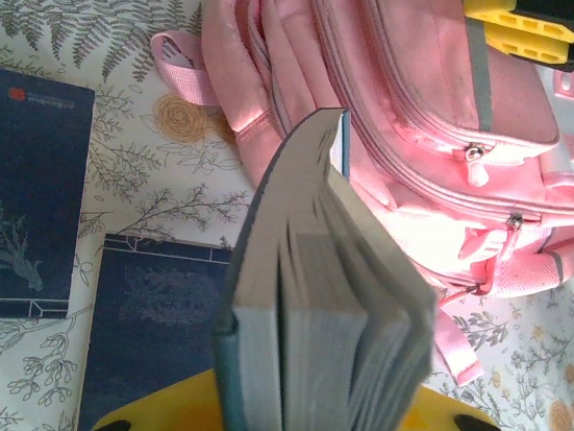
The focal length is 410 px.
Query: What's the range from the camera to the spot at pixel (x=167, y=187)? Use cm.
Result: about 28.0 cm
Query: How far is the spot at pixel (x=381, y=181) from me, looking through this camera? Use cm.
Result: about 26.2 cm
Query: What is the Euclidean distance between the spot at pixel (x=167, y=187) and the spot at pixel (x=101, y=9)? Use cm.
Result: about 13.6 cm
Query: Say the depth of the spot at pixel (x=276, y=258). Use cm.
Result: about 6.2 cm
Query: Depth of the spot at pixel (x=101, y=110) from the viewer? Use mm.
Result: about 271 mm
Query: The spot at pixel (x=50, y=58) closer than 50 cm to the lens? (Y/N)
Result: Y
